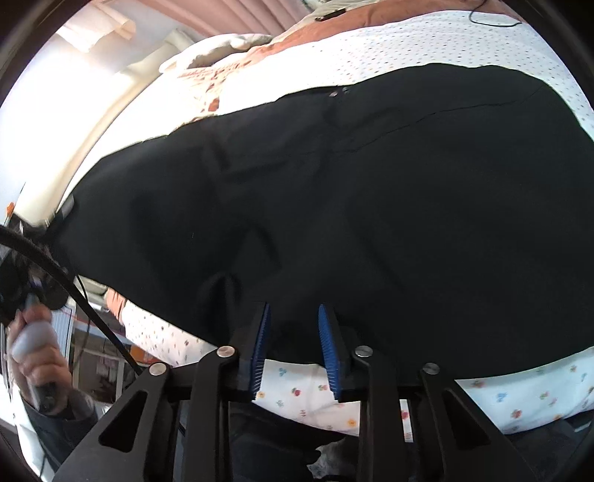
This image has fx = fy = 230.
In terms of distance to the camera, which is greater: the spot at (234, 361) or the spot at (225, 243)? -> the spot at (225, 243)
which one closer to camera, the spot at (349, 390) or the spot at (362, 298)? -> the spot at (349, 390)
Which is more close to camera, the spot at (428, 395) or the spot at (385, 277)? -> the spot at (428, 395)
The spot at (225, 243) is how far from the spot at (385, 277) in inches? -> 4.8 inches
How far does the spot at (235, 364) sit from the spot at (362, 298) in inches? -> 3.9 inches
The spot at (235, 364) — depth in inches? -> 2.7 inches
